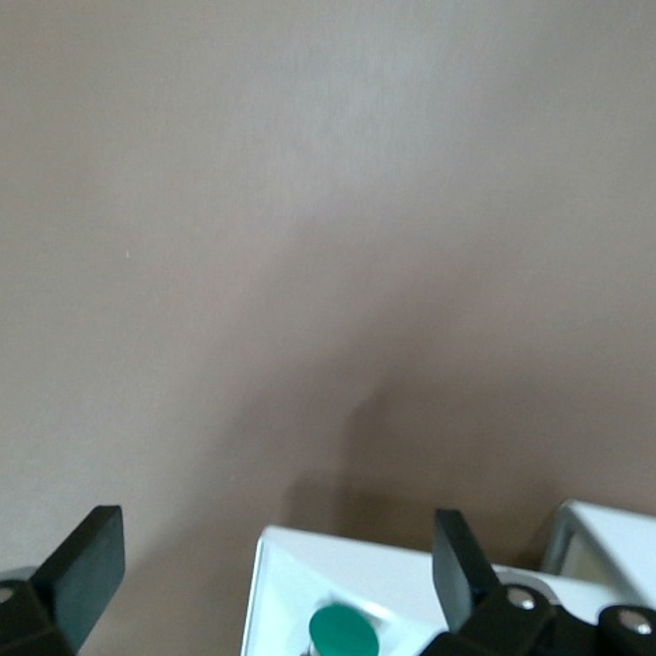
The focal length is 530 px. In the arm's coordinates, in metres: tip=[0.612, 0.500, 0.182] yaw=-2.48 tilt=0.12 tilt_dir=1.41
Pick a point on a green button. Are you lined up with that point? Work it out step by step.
Green button: at (339, 632)
Going straight down, the gripper lands at: (323, 366)
Offset right in the image ~ 0.013 m
Offset up in the image ~ -0.129 m
Image right, in the arm's axes = (cos(yaw), sin(yaw)) = (cos(-2.48), sin(-2.48)) = (-0.789, -0.614)
Image up, in the arm's axes = (-sin(yaw), cos(yaw)) = (0.614, -0.789)
Move = offset right * image right + offset up * image up = 0.013 * (-0.789, -0.614) + (-0.129) * (0.614, -0.789) = (-0.089, 0.094) m
Goal = tip + move = (0.612, 0.500) + (-0.089, 0.094) = (0.523, 0.594) m
Length of the move = sqrt((-0.089)**2 + 0.094**2) = 0.129 m
Lined up (within 0.02 m)? 0.129 >= 0.02, so no
